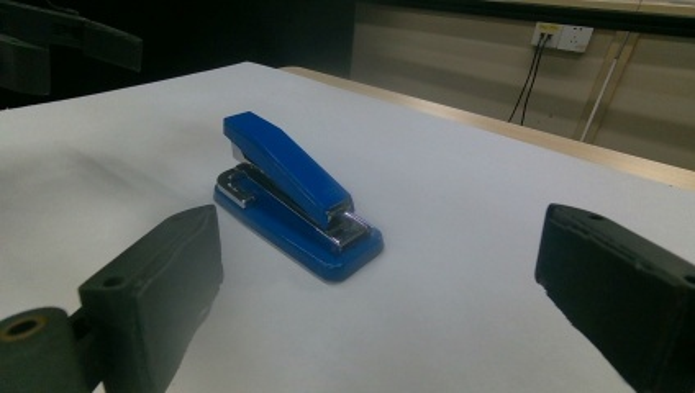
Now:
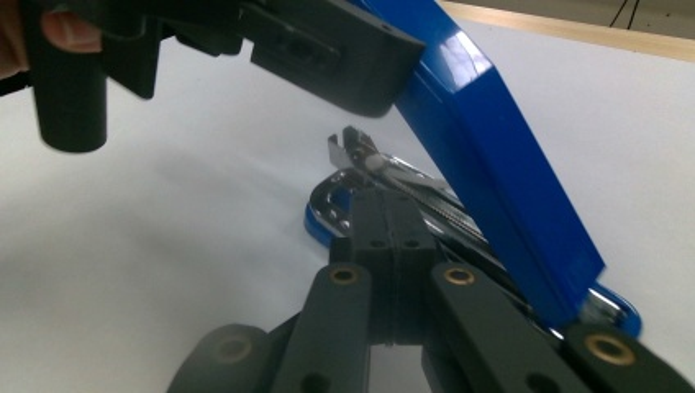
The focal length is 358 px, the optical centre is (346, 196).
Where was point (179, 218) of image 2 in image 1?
[125, 191]
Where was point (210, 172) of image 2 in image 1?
[152, 168]
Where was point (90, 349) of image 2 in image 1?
[51, 252]
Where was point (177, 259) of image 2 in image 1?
[120, 211]
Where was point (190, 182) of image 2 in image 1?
[137, 173]
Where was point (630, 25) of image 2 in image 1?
[522, 121]
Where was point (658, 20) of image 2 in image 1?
[544, 119]
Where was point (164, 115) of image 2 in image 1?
[124, 134]
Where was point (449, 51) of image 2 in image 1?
moved
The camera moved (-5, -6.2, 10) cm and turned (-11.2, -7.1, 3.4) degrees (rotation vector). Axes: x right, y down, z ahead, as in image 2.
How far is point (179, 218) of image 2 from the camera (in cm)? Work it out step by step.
Match in image 1: (125, 191)
Lens distortion: small
Corrected for the turn = (125, 191) rotated by (11.2, 7.1, -3.4) degrees = (177, 134)
Parallax in y = 134 - 218 = -84 px
Pixels from centre = 134 - 196 = -62 px
Depth = (focal length · move down - pixels from centre · move ahead) / parallax = (358 · (-6.2) - (-62) · 10) / (-84) = (-2219.6 - (-620)) / (-84) = -1599.6 / (-84) = 19.0 cm
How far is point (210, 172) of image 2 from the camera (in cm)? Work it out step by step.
Match in image 1: (152, 168)
Lens distortion: small
Corrected for the turn = (152, 168) rotated by (11.2, 7.1, -3.4) degrees = (198, 109)
Parallax in y = 109 - 172 = -63 px
Pixels from centre = 109 - 196 = -87 px
Depth = (focal length · move down - pixels from centre · move ahead) / parallax = (358 · (-6.2) - (-87) · 10) / (-63) = (-2219.6 - (-870)) / (-63) = -1349.6 / (-63) = 21.4 cm
